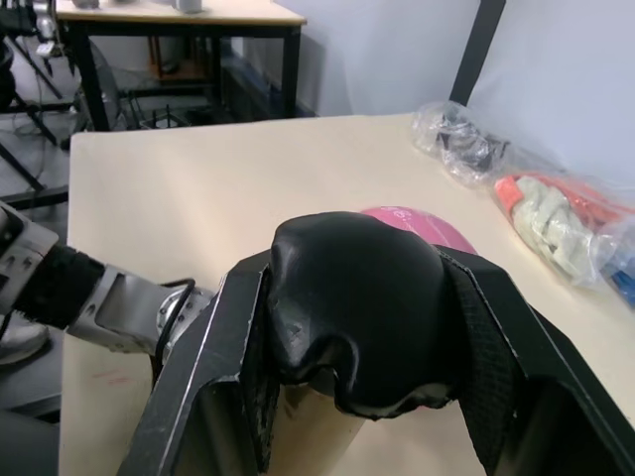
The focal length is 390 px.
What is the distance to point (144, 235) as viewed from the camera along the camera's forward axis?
52.5 cm

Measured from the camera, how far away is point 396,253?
7.5 centimetres

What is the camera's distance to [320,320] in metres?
0.065

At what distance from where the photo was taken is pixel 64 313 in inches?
11.41

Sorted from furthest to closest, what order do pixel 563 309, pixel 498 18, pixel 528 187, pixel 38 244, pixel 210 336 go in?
pixel 498 18 > pixel 528 187 > pixel 563 309 > pixel 38 244 > pixel 210 336

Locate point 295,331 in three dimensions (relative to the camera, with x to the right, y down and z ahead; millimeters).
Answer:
(-4, 16, 65)

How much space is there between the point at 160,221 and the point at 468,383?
54.5cm

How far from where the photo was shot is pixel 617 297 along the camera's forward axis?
535mm

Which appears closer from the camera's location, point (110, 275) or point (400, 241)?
point (400, 241)

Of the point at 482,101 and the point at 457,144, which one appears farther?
the point at 482,101

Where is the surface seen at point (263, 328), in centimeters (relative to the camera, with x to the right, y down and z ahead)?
(-1.0, 1.7, 6.9)

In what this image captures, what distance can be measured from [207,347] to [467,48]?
1.229m

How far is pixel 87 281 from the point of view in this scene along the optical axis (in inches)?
11.75

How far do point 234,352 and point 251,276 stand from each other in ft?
0.061

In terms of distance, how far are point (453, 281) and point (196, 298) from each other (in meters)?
0.285

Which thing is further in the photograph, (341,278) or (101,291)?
(101,291)

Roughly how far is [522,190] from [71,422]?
674 millimetres

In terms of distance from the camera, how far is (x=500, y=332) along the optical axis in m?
0.061

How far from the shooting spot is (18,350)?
1.102 metres

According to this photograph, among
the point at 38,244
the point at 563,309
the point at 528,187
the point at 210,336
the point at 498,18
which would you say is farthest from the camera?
the point at 498,18

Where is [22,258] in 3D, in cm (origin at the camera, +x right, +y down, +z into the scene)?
(-21.1, 1.7, 27.4)

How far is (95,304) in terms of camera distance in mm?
298
